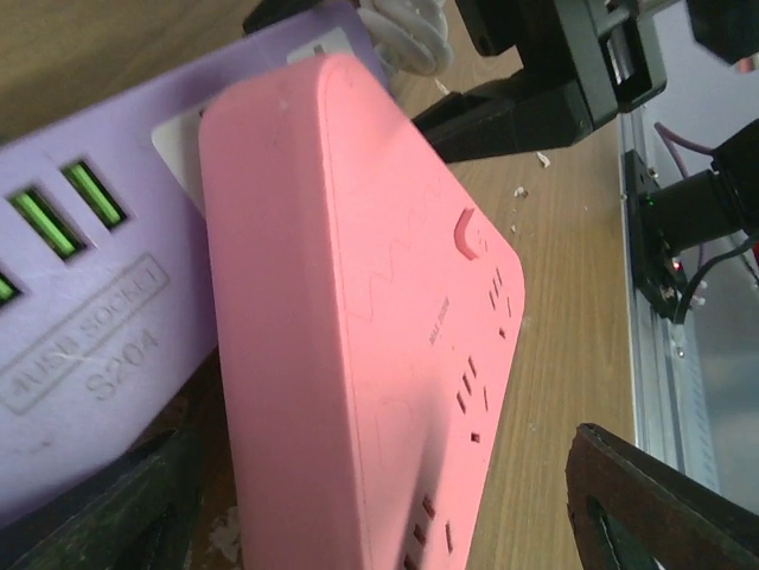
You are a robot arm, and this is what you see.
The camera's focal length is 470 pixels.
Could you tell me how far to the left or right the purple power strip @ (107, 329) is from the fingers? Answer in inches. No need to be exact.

2 in to the left

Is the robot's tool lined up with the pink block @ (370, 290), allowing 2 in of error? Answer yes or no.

yes

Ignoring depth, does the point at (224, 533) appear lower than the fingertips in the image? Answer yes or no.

yes

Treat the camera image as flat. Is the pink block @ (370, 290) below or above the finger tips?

above

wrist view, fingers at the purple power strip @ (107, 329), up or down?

up

